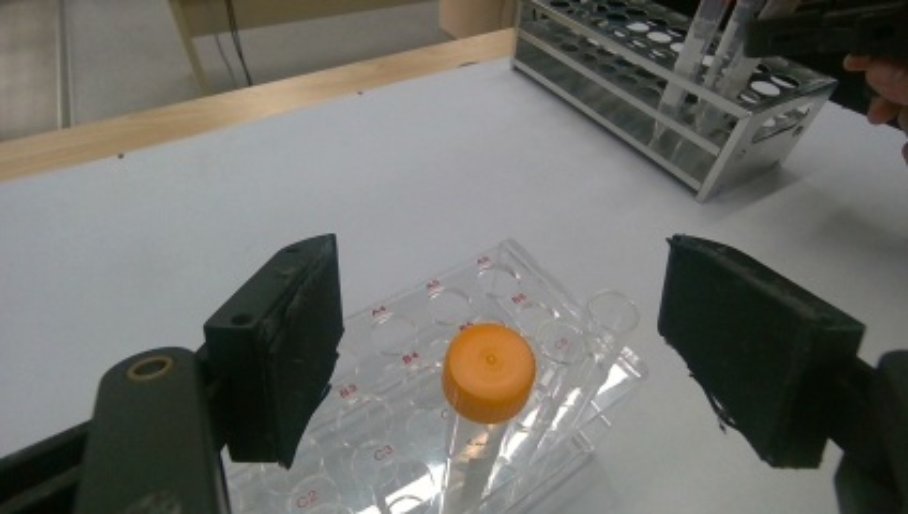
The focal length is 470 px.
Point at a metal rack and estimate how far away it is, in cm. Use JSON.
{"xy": [607, 46], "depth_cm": 36.4}
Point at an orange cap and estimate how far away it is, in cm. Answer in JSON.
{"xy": [489, 363], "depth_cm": 10.4}
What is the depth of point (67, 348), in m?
0.237
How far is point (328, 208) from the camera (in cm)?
31.9
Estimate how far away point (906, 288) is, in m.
0.288
